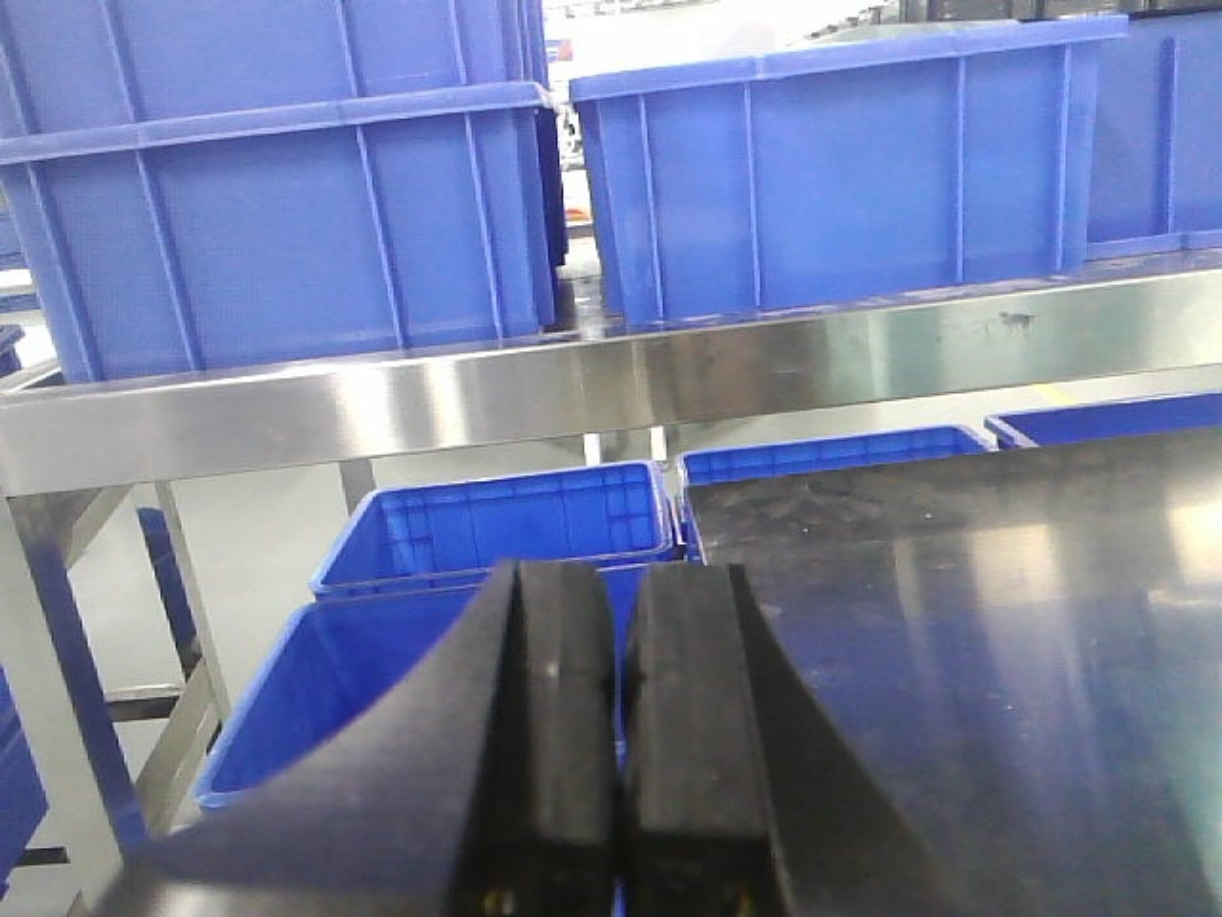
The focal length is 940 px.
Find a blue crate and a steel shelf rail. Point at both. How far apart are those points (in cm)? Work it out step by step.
Blue crate: at (829, 172), depth ≈ 61.6 cm
Steel shelf rail: at (1138, 316), depth ≈ 57.6 cm
Gap across the image ≈ 20.2 cm
Depth gap = 61.6 - 57.6 = 4.0 cm
Straight-line distance = √(gap across the image² + depth gap²) = √(20.2² + 4.0²) = 20.6 cm
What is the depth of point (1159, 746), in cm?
33.4
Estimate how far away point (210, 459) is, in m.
0.586
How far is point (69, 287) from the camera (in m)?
0.593
